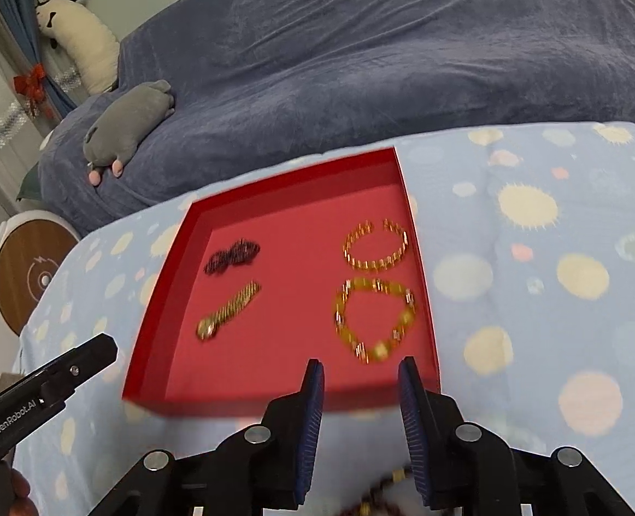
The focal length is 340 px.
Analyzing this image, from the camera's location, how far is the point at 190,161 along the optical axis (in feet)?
3.038

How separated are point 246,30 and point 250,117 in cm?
53.3

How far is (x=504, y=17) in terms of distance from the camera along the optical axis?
762 millimetres

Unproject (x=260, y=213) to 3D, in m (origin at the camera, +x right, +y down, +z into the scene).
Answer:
(-0.067, -0.052, 0.393)

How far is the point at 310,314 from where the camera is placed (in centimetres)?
27.8

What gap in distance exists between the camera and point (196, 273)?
0.367 meters

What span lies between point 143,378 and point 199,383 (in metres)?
0.051

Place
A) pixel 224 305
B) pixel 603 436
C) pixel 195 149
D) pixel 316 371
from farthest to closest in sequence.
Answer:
pixel 195 149 > pixel 224 305 > pixel 603 436 > pixel 316 371

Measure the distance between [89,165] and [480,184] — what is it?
1267mm

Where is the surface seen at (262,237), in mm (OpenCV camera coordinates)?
(-61, -23, 370)

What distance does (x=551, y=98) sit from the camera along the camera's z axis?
0.637 m

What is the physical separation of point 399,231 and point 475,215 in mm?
74

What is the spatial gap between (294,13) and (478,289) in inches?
46.66

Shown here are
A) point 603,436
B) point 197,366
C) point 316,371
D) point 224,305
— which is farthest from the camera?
point 224,305

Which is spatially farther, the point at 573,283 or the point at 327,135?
the point at 327,135

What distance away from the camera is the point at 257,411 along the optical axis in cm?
21.1

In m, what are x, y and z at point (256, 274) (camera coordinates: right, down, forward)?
(-0.061, 0.016, 0.335)

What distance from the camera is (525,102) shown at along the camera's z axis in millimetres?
664

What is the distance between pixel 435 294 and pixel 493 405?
0.098 meters

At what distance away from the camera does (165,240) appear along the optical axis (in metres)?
0.456

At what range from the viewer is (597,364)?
0.162 metres

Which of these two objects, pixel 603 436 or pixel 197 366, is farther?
pixel 197 366

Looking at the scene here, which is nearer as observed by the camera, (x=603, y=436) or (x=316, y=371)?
(x=316, y=371)
